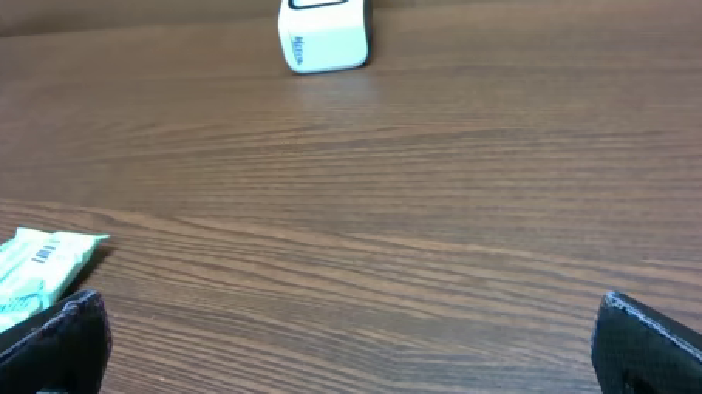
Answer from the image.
### The packet is on the left or the right of the end effector?
(a) right (b) left
b

### What advance is still needed to bring the fingertips level with the packet?
(a) 3.8 inches (b) 7.5 inches (c) 14.5 inches
b

